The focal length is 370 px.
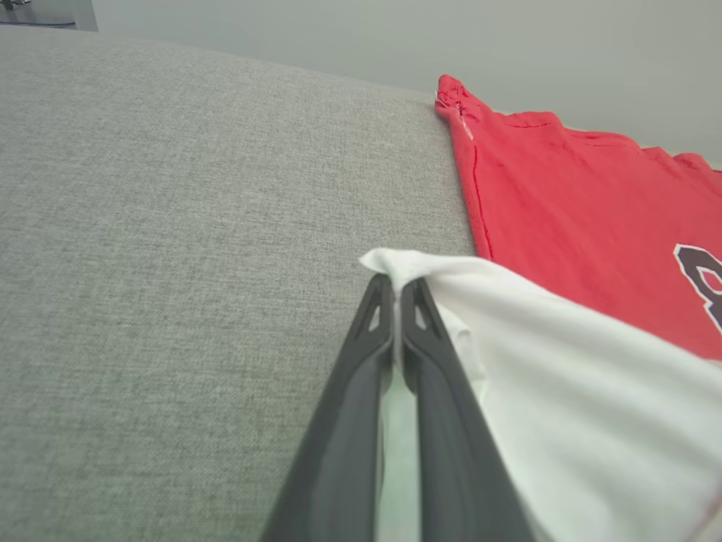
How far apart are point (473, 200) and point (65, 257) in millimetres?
178

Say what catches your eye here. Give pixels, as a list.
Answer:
- white cloth (579, 421)

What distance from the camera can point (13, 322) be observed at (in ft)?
0.391

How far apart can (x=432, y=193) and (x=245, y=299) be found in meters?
0.113

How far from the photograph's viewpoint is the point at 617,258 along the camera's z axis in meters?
0.188

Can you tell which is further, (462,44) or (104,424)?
(462,44)

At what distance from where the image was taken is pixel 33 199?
5.90 inches

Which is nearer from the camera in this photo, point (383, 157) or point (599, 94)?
point (383, 157)

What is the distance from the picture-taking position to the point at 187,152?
0.599ft

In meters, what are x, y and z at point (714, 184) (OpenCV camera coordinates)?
(0.306, -0.074, 0.288)

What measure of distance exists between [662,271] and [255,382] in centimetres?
21.5

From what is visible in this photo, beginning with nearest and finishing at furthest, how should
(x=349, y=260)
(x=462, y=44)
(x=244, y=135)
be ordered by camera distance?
(x=349, y=260) < (x=244, y=135) < (x=462, y=44)

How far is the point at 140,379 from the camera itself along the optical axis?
4.55 inches

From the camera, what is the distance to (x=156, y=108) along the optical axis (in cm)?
20.4

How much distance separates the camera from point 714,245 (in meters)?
0.219

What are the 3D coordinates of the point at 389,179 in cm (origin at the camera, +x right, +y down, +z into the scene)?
(1.6, -5.0, 19.7)

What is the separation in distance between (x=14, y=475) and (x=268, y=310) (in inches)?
3.12

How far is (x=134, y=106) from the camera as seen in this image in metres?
0.202
